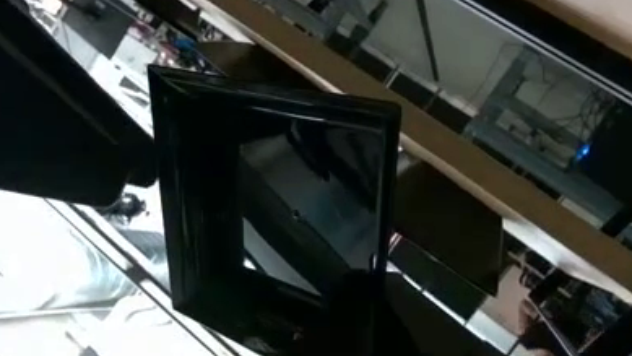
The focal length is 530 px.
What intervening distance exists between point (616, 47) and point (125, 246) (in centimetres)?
339.7

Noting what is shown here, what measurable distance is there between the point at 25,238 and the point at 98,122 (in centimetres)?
362.0

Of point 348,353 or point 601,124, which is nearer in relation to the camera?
point 348,353

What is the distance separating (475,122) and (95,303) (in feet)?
8.969

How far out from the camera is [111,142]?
10.5 cm

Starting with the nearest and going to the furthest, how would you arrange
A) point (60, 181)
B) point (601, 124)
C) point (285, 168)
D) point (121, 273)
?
point (60, 181)
point (285, 168)
point (601, 124)
point (121, 273)

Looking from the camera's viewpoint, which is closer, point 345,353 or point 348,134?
point 345,353

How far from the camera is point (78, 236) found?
3495mm

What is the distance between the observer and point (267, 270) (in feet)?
0.461

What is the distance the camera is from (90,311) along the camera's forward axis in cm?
352.1

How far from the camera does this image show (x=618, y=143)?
255.6 cm

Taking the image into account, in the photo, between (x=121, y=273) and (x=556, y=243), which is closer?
(x=556, y=243)

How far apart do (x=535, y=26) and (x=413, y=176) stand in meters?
0.212

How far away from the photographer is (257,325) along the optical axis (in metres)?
0.132

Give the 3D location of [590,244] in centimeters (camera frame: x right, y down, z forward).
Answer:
(10.2, 2.5, 19.0)

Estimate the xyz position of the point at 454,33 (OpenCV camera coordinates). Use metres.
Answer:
(0.883, -0.919, 3.381)

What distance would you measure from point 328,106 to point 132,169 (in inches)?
1.66

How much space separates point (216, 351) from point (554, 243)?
3.050 metres

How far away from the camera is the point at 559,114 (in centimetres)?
301.6

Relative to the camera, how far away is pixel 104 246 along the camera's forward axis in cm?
336.4

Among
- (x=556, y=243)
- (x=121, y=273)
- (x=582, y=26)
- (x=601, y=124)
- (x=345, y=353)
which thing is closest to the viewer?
(x=345, y=353)

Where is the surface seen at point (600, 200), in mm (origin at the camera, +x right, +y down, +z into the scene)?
(1431, 115, 2586)

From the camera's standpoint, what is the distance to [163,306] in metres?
3.211
